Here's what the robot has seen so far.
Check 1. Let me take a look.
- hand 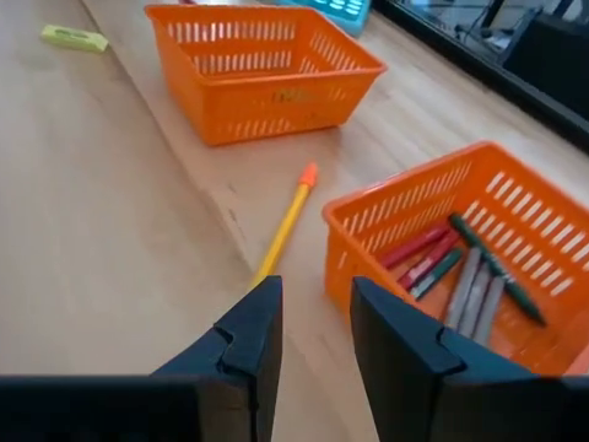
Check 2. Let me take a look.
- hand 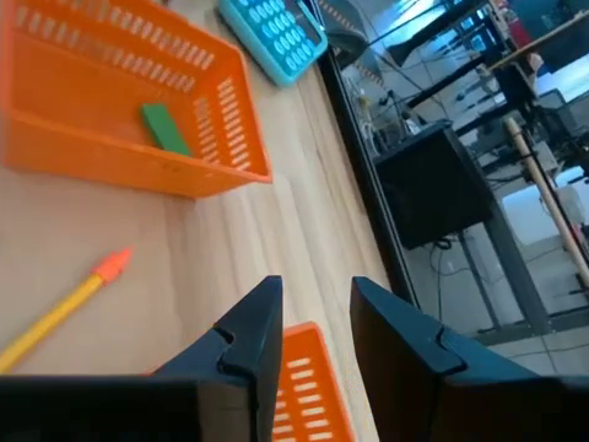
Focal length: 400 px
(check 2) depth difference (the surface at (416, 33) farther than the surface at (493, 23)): 65.5 centimeters
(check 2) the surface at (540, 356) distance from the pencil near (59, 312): 358.6 centimeters
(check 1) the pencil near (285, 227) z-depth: 23.7 centimeters
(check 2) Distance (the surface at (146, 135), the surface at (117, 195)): 5.5 centimeters
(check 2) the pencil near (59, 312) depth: 18.2 centimeters
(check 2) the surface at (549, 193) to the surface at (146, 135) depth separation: 195.6 centimeters
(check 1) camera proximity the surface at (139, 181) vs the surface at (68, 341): the surface at (68, 341)
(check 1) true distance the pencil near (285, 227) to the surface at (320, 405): 10.0 centimeters
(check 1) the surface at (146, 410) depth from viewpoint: 3.6 centimeters
